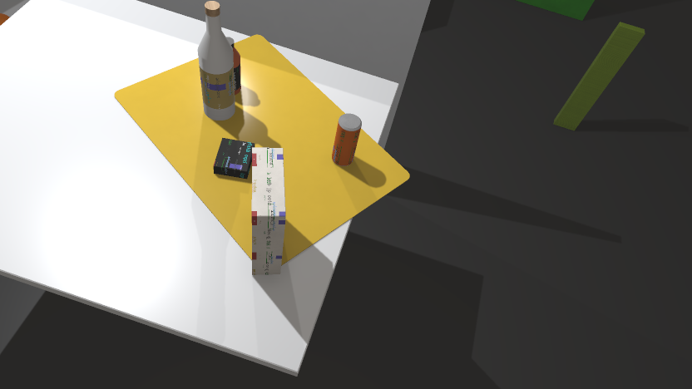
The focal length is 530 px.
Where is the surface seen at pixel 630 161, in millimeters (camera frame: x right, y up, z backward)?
(1396, 161, -2583)

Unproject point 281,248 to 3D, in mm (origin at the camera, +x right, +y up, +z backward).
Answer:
(-122, -101, -1001)

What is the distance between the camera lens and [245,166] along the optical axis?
3.936 ft

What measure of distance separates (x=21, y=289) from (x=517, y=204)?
1943mm

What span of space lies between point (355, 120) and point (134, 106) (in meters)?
0.546

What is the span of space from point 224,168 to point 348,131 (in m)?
0.289

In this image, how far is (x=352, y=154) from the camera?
4.090 ft

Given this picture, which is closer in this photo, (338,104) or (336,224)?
(336,224)

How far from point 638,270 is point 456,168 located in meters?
0.870

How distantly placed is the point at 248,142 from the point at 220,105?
0.116 metres

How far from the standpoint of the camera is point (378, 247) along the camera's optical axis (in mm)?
2095

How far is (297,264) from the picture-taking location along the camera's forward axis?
1.111 meters

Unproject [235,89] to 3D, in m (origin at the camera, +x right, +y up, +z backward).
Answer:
(-0.279, 0.266, -1.348)

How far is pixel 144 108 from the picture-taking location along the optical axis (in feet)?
4.242

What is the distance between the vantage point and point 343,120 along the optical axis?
1180 millimetres

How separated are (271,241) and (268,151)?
166mm

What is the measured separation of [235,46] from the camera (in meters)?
1.468

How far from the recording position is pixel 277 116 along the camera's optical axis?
1.340 meters

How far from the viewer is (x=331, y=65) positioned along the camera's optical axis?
148.4 centimetres
